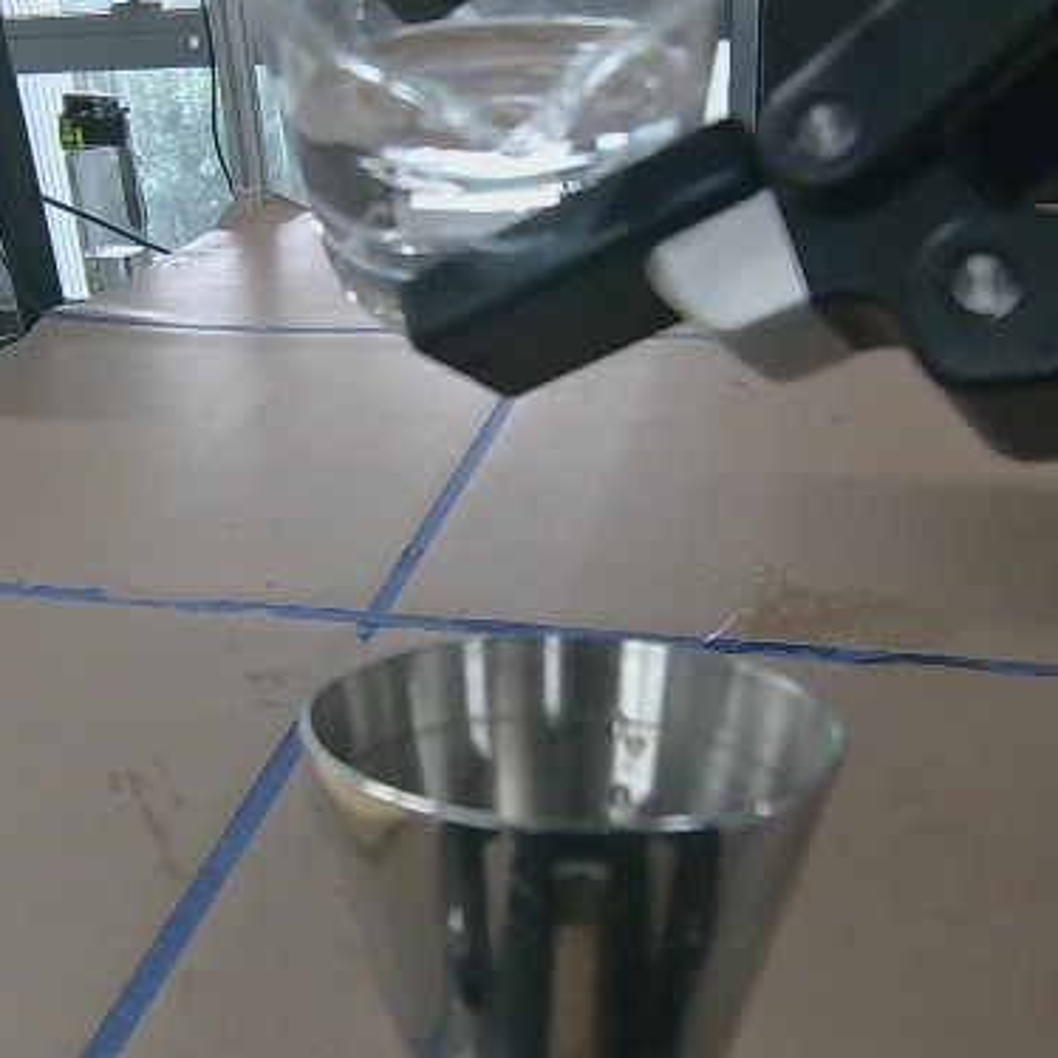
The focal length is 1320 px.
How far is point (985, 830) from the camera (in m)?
0.422
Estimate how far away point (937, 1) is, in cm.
11.0
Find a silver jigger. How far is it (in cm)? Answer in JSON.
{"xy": [575, 926], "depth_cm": 14.4}
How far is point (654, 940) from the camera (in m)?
0.150
